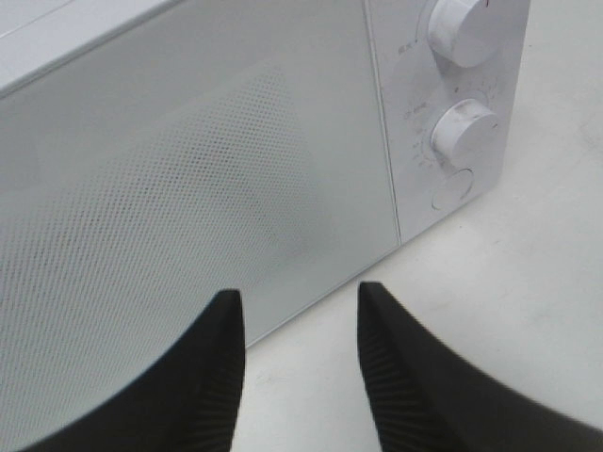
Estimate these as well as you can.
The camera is 12.9 inches above the work surface.
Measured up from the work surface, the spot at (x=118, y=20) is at 10.0 inches.
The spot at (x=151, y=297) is 4.7 inches above the work surface.
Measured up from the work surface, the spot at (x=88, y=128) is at 9.0 inches.
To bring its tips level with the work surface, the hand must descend 8.5 inches.
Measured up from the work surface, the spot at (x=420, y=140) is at 4.6 inches.
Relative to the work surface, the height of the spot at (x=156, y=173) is 7.7 inches.
